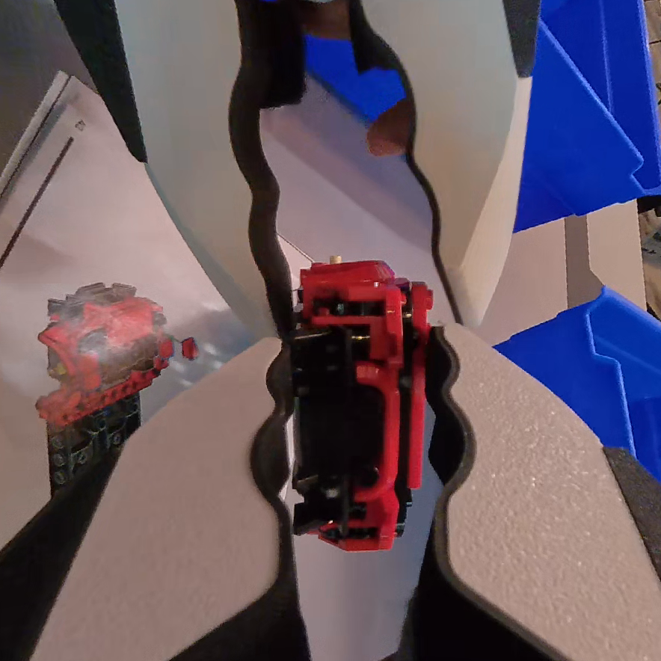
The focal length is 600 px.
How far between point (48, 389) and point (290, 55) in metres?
0.12

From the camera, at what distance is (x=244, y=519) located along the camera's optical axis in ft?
0.26

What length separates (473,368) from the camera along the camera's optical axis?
0.361 ft

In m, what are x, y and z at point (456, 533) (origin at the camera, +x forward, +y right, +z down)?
(0.075, 0.017, 0.027)

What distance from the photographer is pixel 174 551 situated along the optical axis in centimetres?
7.6

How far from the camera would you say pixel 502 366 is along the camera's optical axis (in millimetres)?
110

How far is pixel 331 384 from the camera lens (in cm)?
13.3

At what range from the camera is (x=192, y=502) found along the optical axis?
83 millimetres

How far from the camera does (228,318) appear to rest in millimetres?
239

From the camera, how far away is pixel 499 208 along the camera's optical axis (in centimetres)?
13.2

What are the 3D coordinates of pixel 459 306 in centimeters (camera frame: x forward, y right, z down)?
(14.2, 3.1, -0.4)

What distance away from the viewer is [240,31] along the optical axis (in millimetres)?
130

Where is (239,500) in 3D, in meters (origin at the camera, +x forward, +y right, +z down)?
(0.083, -0.012, 0.024)
